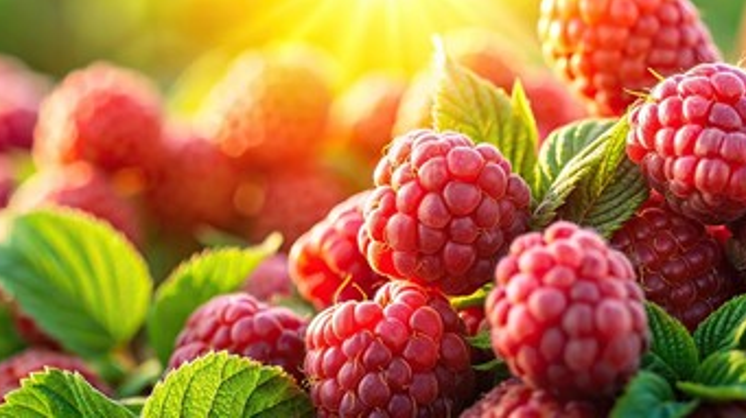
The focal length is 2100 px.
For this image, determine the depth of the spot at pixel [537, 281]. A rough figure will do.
9 inches
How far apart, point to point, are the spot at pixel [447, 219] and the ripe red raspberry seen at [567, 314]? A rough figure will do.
1 inch
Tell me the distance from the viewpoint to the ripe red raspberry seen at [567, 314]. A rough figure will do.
9 inches
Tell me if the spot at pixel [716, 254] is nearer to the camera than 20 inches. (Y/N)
Y
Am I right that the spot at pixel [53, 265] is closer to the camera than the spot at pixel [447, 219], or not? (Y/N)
N
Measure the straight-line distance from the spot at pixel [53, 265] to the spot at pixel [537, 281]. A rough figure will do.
5 inches
